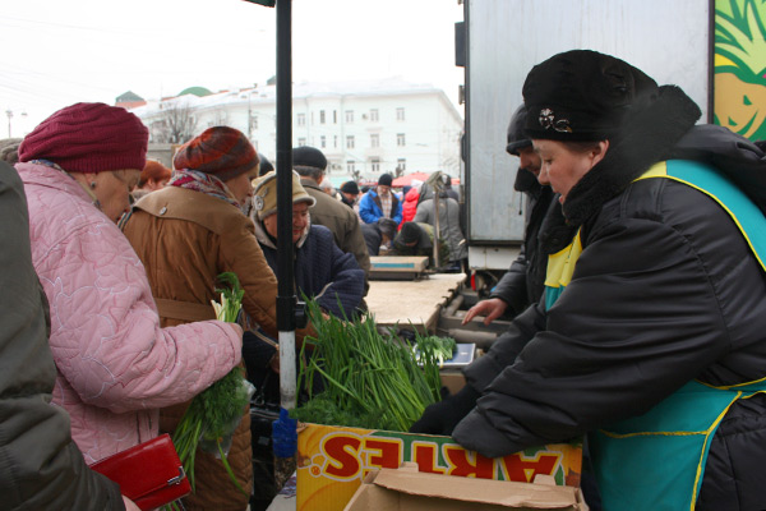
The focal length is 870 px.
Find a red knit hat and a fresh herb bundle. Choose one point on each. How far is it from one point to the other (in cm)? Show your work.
Red knit hat: at (88, 139), depth ≈ 175.5 cm
Fresh herb bundle: at (216, 397), depth ≈ 188.8 cm
Gap in the image plane ≈ 59.0 cm
Depth gap = 188.8 - 175.5 = 13.3 cm
Straight-line distance = sqrt(gap in the image plane^2 + depth gap^2) = sqrt(59.0^2 + 13.3^2) = 60.5 cm
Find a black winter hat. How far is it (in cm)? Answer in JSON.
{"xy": [582, 96], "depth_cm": 159.0}
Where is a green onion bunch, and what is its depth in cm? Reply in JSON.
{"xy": [365, 374], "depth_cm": 196.5}
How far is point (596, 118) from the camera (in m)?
1.598
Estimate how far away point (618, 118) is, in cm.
160.2
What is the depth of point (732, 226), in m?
1.507
